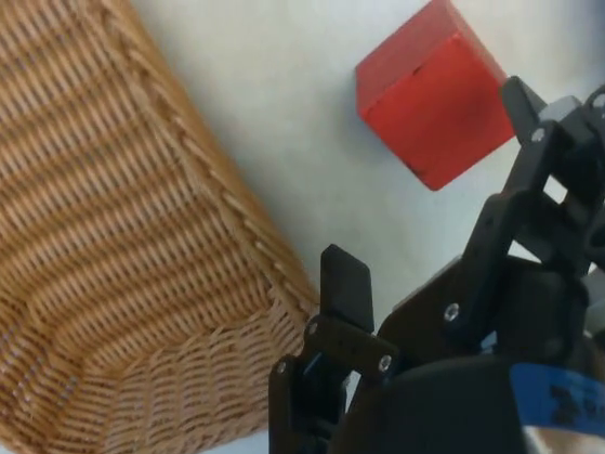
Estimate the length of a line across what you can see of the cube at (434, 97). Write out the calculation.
Physical size ≈ 6.7 cm
Edge pixels: (389, 37), (480, 159)
Apparent size = √((480 - 389)² + (159 - 37)²) = 152 px
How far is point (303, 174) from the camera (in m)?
0.329
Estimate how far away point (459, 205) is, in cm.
34.1
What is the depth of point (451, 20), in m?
0.245
